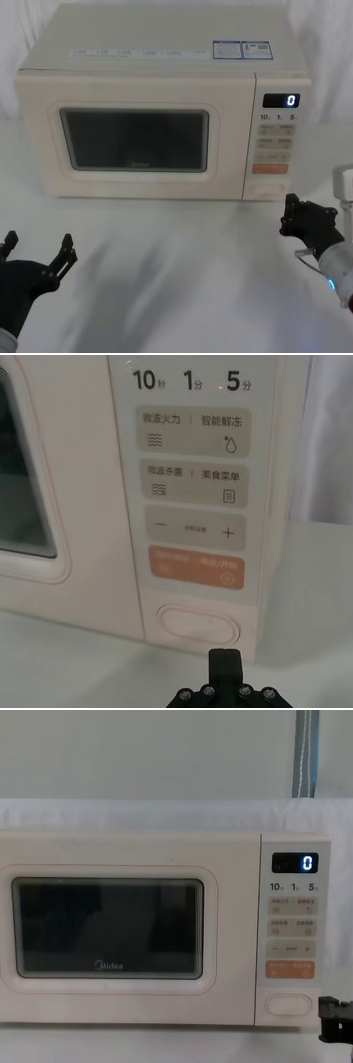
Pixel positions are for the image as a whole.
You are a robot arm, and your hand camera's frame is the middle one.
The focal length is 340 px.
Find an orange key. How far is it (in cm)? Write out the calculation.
Pixel: (195, 570)
Edge pixels: (149, 560), (244, 574)
Span in the image = sqrt((244 - 149)**2 + (574 - 560)**2) = 96 px
True span ~ 5.9 cm
Depth = focal length * true span / span in the image = 340 * 5.9 / 96 = 20.9 cm
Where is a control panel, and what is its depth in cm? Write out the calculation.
Pixel: (195, 497)
Edge pixels: (122, 459), (270, 470)
Span in the image = sqrt((270 - 122)**2 + (470 - 459)**2) = 148 px
True span ~ 7.8 cm
Depth = focal length * true span / span in the image = 340 * 7.8 / 148 = 17.9 cm
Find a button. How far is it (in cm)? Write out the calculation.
Pixel: (197, 627)
Edge pixels: (158, 616), (238, 634)
Span in the image = sqrt((238 - 158)**2 + (634 - 616)**2) = 82 px
True span ~ 5.6 cm
Depth = focal length * true span / span in the image = 340 * 5.6 / 82 = 23.2 cm
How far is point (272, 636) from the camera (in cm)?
27.5
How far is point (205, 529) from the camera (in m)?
0.19
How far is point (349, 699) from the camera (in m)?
0.23
